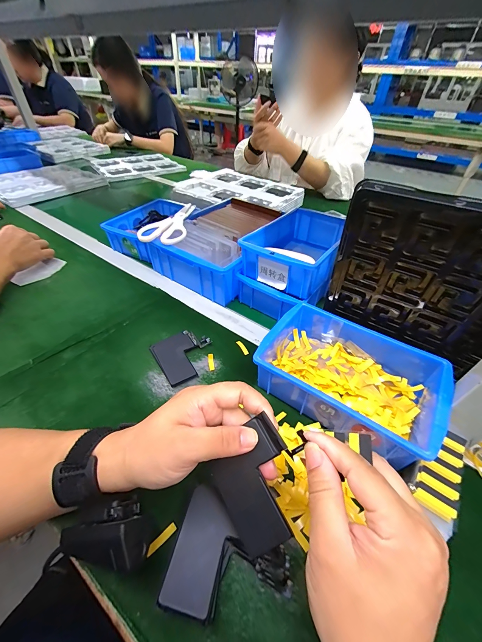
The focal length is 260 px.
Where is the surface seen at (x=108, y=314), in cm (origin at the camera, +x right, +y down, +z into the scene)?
(-22.6, -1.1, 44.4)

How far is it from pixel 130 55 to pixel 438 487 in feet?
6.248

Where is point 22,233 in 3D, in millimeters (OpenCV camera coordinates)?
(-425, -170, 507)

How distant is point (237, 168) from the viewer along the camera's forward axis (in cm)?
115.6

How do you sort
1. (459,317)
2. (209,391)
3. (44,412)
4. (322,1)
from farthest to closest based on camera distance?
(322,1), (44,412), (459,317), (209,391)

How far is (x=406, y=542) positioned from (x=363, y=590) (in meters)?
0.029

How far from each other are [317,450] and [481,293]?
8.98 inches

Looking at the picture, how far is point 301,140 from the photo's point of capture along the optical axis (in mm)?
1017

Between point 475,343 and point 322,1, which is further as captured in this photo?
point 322,1

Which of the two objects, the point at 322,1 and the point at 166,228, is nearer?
the point at 166,228

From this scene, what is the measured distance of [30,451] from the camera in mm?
208

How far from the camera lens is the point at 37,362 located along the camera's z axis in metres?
0.368

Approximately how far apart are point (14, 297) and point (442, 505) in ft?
2.183

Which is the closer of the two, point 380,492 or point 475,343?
point 380,492

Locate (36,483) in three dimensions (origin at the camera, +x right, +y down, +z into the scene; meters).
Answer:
(-0.152, 0.122, 0.195)

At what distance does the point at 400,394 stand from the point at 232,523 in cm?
25.0

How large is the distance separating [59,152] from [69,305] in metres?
1.293

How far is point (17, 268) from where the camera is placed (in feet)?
1.612

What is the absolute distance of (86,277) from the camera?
536 mm

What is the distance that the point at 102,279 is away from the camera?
20.84 inches

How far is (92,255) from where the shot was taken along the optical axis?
0.602 meters

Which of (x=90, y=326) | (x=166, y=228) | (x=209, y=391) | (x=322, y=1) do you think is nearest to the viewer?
(x=209, y=391)

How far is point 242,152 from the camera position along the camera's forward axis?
43.86 inches
